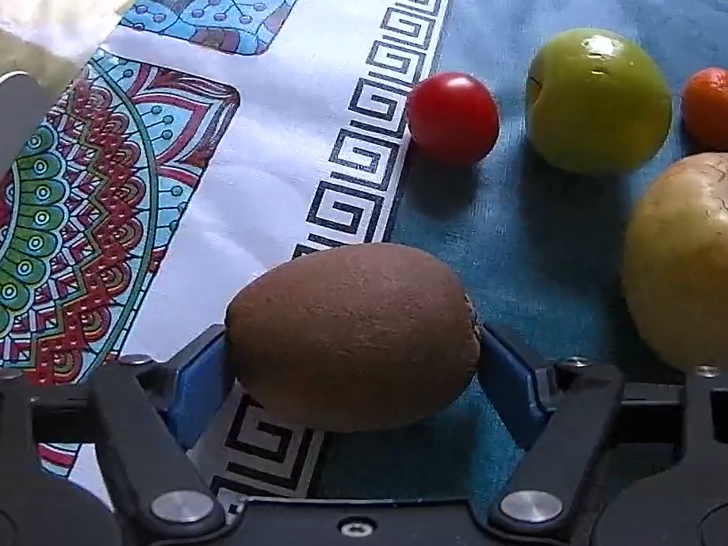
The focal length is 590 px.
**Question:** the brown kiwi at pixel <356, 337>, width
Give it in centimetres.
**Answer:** The brown kiwi at pixel <356, 337> has a width of 5.8 centimetres.

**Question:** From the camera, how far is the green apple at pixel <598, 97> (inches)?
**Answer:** From the lens, the green apple at pixel <598, 97> is about 7.2 inches away.

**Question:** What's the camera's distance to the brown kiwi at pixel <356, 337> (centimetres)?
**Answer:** From the viewpoint of this photo, the brown kiwi at pixel <356, 337> is 12.6 centimetres away.

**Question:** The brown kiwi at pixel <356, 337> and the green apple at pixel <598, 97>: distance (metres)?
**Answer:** From the brown kiwi at pixel <356, 337> to the green apple at pixel <598, 97> it is 0.117 metres.

